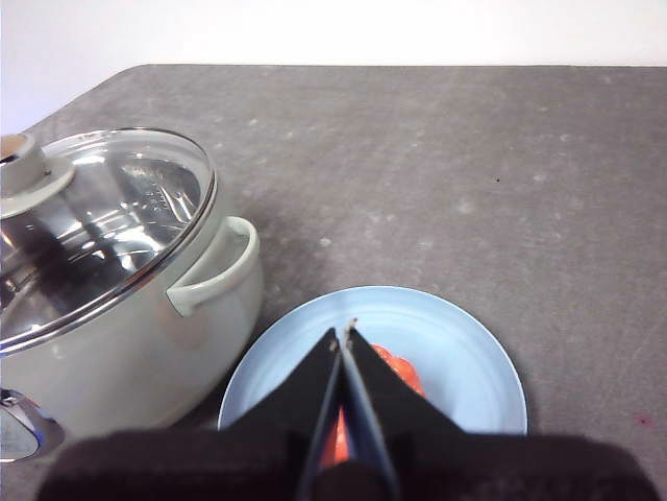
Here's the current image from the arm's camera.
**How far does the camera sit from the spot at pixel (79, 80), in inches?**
42.8 in

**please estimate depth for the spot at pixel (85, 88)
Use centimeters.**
109.6 cm

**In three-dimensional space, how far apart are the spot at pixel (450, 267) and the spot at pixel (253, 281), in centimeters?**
17.6 cm

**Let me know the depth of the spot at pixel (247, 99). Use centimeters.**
76.1 cm

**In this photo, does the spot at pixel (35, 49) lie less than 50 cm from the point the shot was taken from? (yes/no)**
no

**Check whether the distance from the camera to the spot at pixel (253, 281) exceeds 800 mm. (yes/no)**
no

